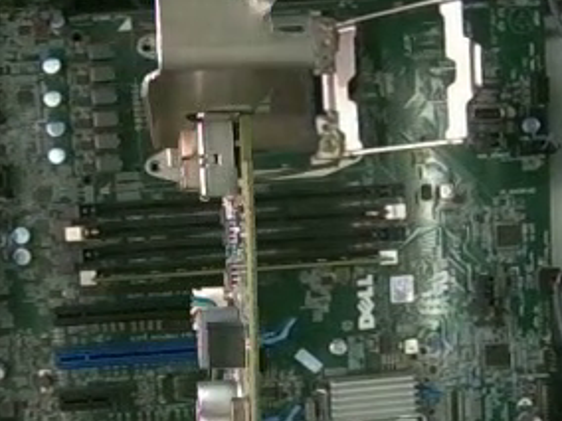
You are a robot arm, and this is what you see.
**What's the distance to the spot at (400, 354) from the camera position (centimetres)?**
38.6

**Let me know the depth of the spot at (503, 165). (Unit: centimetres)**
39.6

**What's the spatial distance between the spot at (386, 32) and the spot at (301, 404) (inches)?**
7.2

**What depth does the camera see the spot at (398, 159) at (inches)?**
15.2

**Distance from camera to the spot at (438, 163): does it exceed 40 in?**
No

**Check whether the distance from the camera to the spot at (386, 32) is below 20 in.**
Yes

